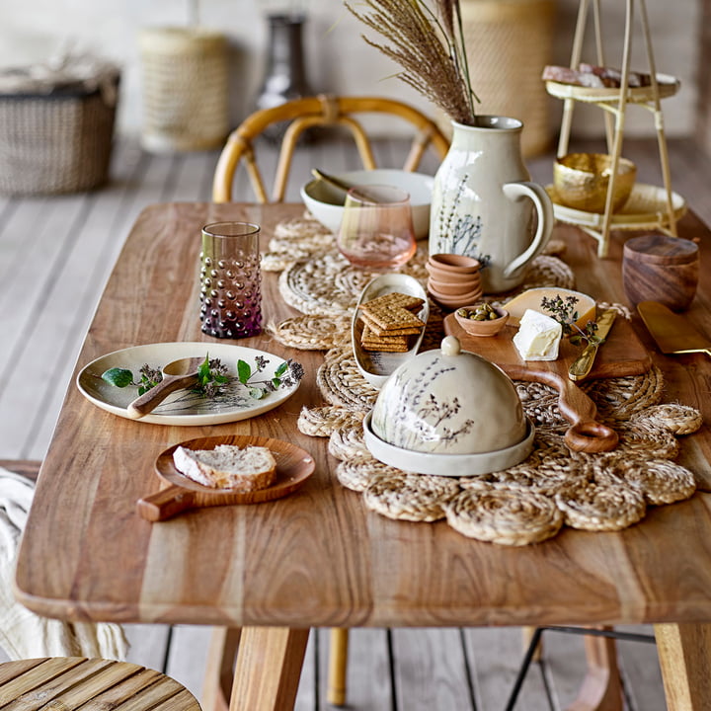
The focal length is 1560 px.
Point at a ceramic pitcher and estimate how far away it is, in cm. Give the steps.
Position in the image: (489, 202)
Edge pixels: (477, 118), (503, 289)
Apparent size = √((503 − 477)² + (289 − 118)²) = 173 px
Real size ≈ 21.8 cm
Distance = focal length × real size / apparent size = 1560 × 21.8 / 173 = 196.6 cm
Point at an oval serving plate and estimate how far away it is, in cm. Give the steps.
Position in the image: (182, 399)
Edge pixels: (77, 379), (296, 389)
Apparent size = √((296 − 77)² + (389 − 379)²) = 219 px
Real size ≈ 23.7 cm
Distance = focal length × real size / apparent size = 1560 × 23.7 / 219 = 168.8 cm
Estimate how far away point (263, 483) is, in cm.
149.4
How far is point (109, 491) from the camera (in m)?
1.507
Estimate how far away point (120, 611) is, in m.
1.359
